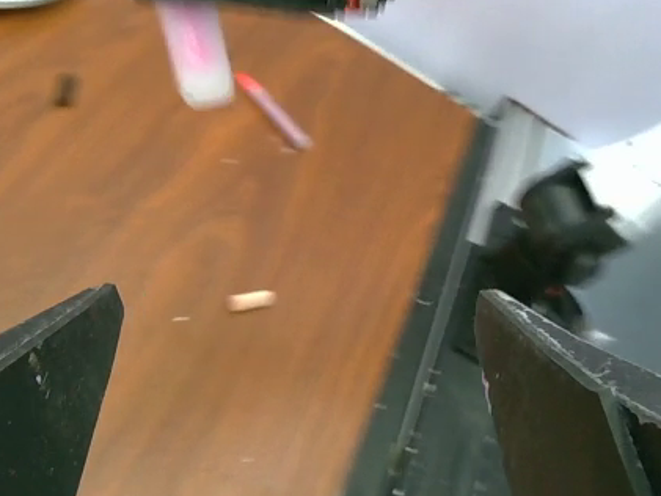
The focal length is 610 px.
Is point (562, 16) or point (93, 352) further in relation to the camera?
point (562, 16)

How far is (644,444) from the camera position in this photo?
0.073 meters

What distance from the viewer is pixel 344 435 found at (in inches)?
18.34

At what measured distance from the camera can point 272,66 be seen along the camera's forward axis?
2.129 feet

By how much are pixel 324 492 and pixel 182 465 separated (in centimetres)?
10.0

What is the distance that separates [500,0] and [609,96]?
0.182m

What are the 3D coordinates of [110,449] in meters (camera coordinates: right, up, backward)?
(-0.140, -0.128, -0.397)

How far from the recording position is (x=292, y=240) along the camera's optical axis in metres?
0.540

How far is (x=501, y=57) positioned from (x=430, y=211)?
0.262 meters

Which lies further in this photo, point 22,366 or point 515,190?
point 515,190

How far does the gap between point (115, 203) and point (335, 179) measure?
0.212 meters

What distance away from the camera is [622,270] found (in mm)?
694

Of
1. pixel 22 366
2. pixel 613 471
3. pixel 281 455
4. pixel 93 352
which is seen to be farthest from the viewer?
pixel 281 455

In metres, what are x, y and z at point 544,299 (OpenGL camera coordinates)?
(0.203, -0.048, -0.586)

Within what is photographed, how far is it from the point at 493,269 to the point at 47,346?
0.523 meters

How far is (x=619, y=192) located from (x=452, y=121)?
292mm

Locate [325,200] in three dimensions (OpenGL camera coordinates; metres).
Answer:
(-0.005, 0.046, -0.580)

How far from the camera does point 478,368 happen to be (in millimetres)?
543

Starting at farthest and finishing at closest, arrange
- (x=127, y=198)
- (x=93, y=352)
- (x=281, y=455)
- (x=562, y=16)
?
(x=562, y=16) → (x=127, y=198) → (x=281, y=455) → (x=93, y=352)

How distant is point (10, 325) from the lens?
410 mm

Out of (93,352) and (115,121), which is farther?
(115,121)

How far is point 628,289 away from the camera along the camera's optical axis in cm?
68.1

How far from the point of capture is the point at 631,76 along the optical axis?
71.0cm
